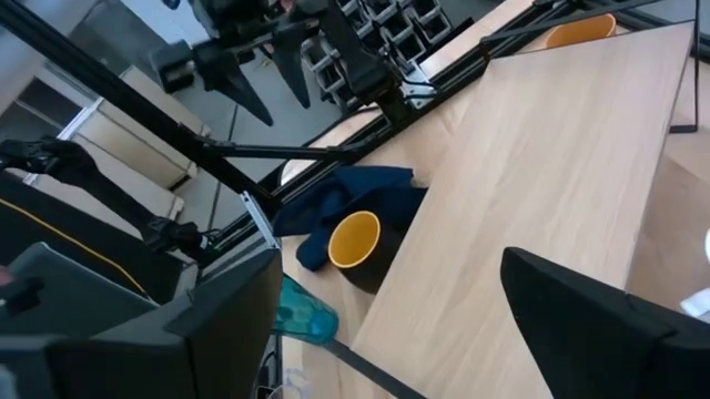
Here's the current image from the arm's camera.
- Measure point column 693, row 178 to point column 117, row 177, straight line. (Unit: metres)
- 3.888 m.
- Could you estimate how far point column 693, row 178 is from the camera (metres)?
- 0.384 m.
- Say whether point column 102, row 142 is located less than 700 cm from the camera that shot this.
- Yes.
